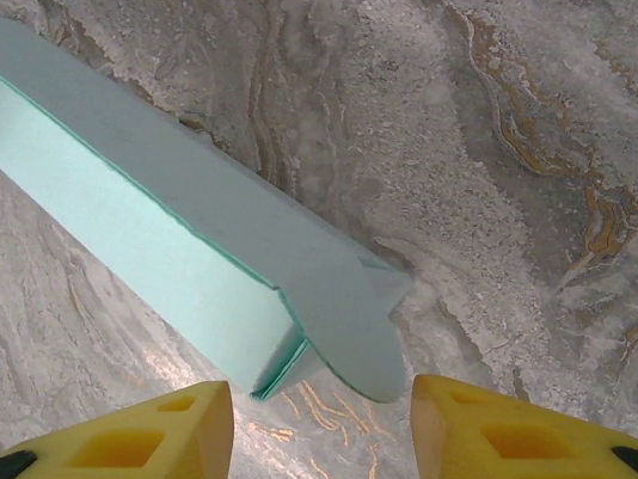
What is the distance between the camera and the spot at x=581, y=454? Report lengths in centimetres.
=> about 6.3 cm
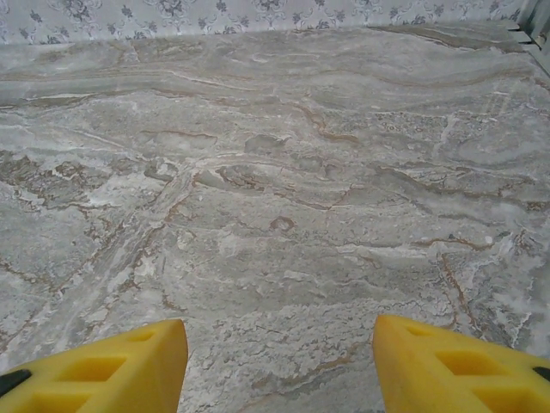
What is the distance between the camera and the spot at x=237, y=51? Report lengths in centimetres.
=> about 35.4 cm
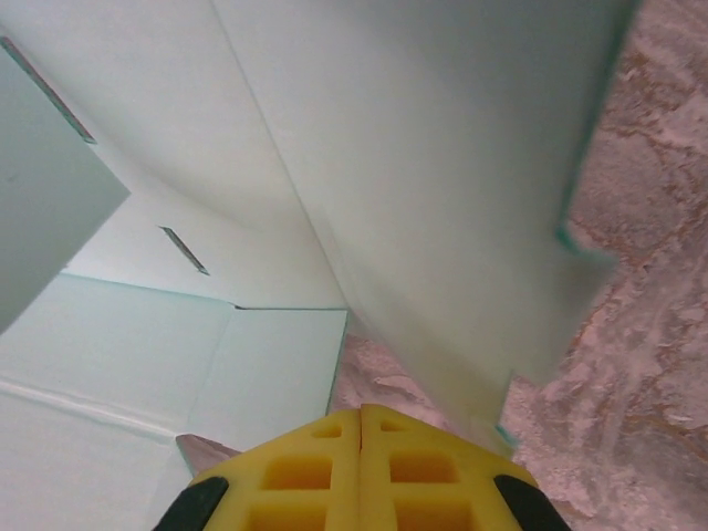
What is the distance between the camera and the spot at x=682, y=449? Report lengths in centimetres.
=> about 20.2 cm
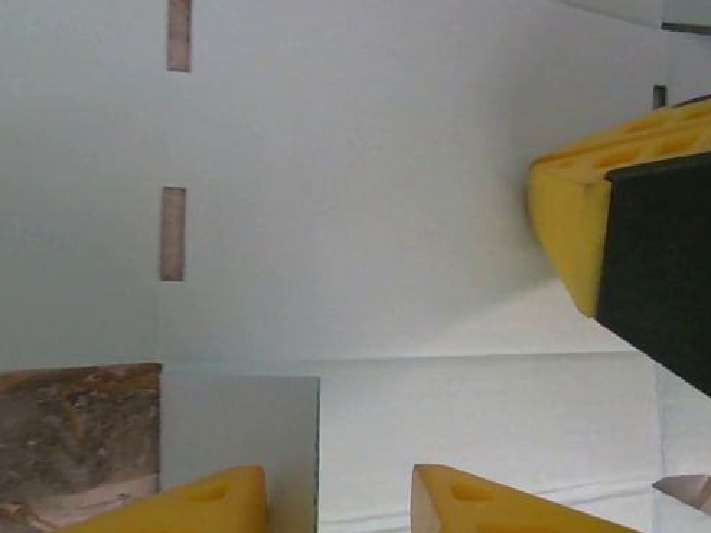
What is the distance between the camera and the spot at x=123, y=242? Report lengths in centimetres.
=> about 11.7 cm
